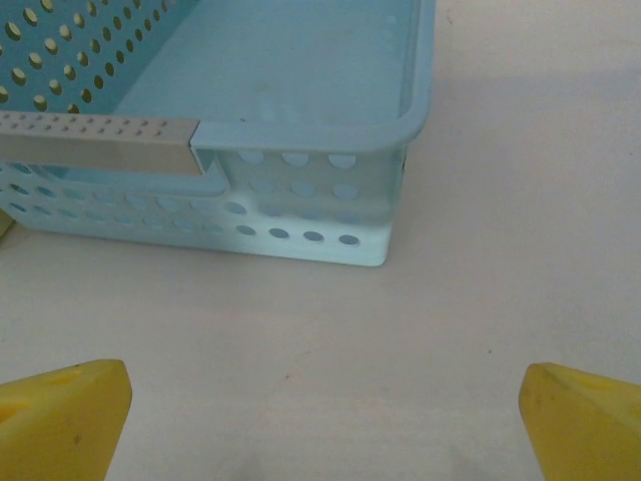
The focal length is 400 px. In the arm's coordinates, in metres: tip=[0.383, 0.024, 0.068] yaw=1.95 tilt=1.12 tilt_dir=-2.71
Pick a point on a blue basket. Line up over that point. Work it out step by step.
Blue basket: at (238, 125)
Going straight down, the gripper lands at: (338, 431)
Offset right in the image ≈ -0.021 m
Offset up in the image ≈ 0.062 m
Image right, in the arm's axes = (cos(yaw), sin(yaw)) = (cos(1.95), sin(1.95)) = (-0.370, 0.929)
Image up, in the arm's axes = (-sin(yaw), cos(yaw)) = (-0.929, -0.370)
Move = offset right × image right + offset up × image up = -0.021 × (-0.370, 0.929) + 0.062 × (-0.929, -0.370) = (-0.050, -0.042) m
Goal = tip + move = (0.383, 0.024) + (-0.050, -0.042) = (0.333, -0.018) m
Distance to move = √((-0.050)² + (-0.042)²) = 0.065 m
Lined up already (within 0.02 m)? 0.065 ≥ 0.02, so no
